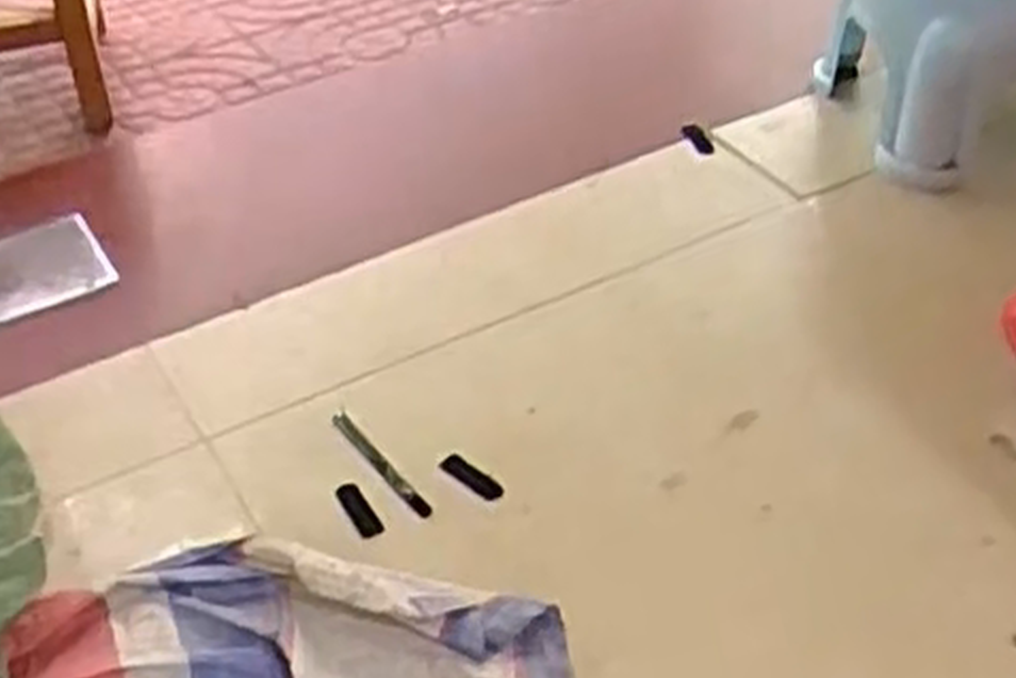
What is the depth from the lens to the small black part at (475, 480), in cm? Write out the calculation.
Edges: (444, 457), (501, 498)
True size parallel to the image plane ≈ 5.2 cm
Size in the image = √((501 − 444)² + (498 − 457)²) = 70 px
Focal length ≈ 1330 px
Depth = focal length × true size / size in the image = 1330 × 5.2 / 70 = 98.8 cm
